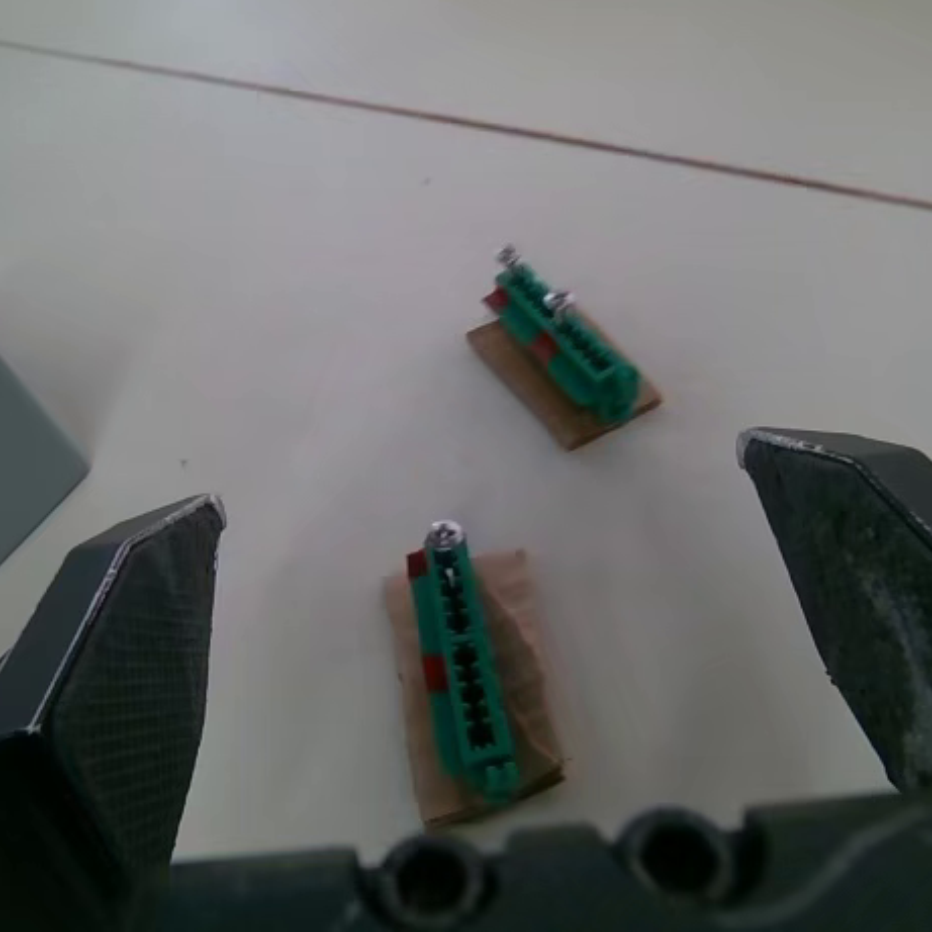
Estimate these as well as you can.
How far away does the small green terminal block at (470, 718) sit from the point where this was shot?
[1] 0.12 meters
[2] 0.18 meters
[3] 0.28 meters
1

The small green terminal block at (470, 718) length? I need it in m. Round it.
0.05 meters.

